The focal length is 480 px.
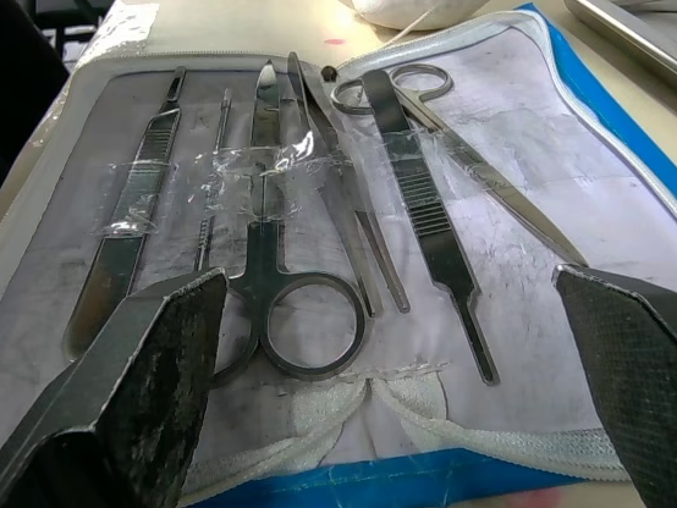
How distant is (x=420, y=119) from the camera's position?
153 millimetres

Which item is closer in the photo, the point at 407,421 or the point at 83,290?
the point at 407,421

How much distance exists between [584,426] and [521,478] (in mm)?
15

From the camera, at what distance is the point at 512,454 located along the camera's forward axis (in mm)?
79

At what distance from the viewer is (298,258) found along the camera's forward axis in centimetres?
11.2

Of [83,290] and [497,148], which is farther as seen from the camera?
[497,148]

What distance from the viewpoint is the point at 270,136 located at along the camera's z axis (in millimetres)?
147

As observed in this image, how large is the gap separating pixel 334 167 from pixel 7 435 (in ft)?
0.31

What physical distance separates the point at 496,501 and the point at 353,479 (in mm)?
24

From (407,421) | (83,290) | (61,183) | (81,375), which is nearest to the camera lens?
(81,375)

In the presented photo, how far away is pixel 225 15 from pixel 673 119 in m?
0.20

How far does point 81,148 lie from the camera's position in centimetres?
14.7

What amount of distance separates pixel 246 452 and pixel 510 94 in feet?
0.46

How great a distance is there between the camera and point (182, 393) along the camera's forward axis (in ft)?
0.24

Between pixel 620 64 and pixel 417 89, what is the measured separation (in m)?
0.08

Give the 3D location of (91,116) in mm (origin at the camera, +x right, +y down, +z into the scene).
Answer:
(-83, -46, 161)

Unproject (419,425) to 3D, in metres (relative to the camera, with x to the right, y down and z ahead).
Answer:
(0.014, 0.030, 0.083)

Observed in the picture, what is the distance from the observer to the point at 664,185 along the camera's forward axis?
124mm

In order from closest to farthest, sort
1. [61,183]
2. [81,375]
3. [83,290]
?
[81,375]
[83,290]
[61,183]

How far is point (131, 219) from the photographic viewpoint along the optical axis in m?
0.12

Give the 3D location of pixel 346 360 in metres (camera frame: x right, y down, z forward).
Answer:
(0.001, 0.021, 0.094)

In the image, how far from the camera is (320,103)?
163 mm

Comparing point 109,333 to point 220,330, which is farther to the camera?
point 220,330
